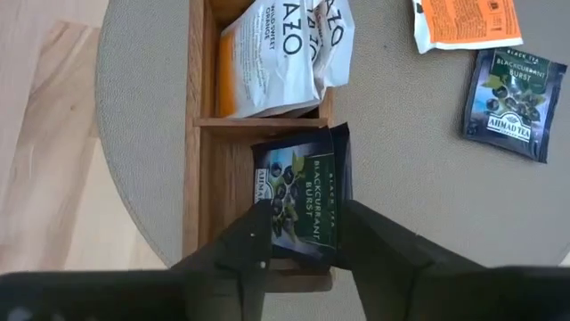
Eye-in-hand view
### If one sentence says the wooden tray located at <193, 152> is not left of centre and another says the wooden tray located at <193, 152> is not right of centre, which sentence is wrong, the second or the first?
the first

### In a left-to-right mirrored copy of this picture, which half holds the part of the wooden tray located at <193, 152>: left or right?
right

